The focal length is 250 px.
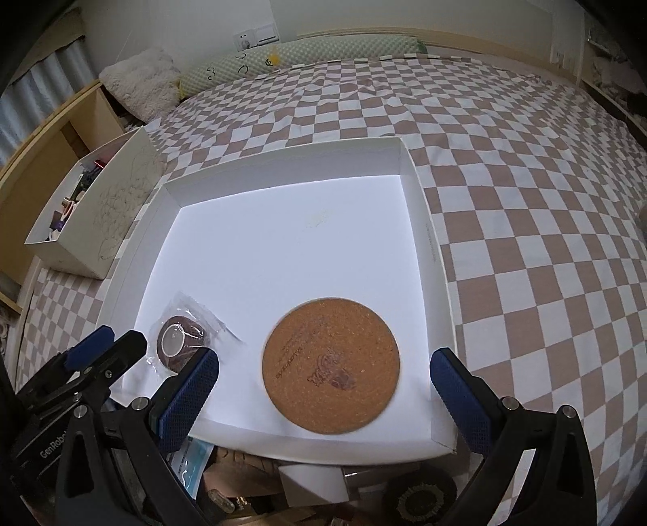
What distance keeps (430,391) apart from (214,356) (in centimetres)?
13.8

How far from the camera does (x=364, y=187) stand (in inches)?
10.03

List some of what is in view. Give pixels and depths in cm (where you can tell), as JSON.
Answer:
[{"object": "round cork coaster", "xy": [330, 366], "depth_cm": 16.2}, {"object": "clear plastic bag", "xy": [178, 344]}, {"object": "shallow white box lid", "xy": [429, 226], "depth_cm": 16.3}, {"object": "deeper white box", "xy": [93, 210]}]

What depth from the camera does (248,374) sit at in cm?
17.8

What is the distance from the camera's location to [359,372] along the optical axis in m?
0.16

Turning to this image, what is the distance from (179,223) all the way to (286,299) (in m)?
0.21

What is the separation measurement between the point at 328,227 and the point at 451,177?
6.14 inches

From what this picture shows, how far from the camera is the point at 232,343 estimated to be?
19.3 centimetres

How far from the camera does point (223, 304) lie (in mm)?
215

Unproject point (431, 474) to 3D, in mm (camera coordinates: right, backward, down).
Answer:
(64, -107, 120)

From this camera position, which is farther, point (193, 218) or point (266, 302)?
point (193, 218)

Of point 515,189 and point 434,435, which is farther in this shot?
point 515,189

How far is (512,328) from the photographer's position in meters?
0.16

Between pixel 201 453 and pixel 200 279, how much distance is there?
6.63 inches

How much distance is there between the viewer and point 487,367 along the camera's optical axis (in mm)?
147

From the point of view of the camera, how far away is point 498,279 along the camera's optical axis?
179 millimetres

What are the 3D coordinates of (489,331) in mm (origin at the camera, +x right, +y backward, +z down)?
(126, -160, 41)

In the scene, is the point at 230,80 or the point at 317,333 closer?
the point at 317,333
